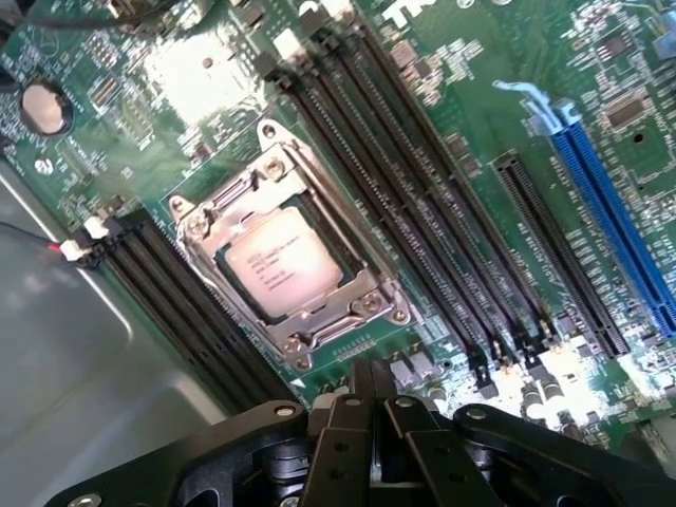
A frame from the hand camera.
Q: What's the range from the camera to the cpu located at (280, 265)?
(a) 0.7 in
(b) 3.3 in
(c) 7.1 in
(d) 1.6 in
A: c
Q: Find the depth of pixel (123, 445).
(a) 3.8 in
(b) 7.3 in
(c) 2.0 in
A: b
Q: Of pixel (466, 458) and pixel (51, 294), which lies nearer to the camera?
(a) pixel (466, 458)
(b) pixel (51, 294)
A: a
Q: Between pixel (496, 92) and the cpu located at (280, 265), what's the distance?
(a) 2.0 in
(b) 4.2 in
A: b
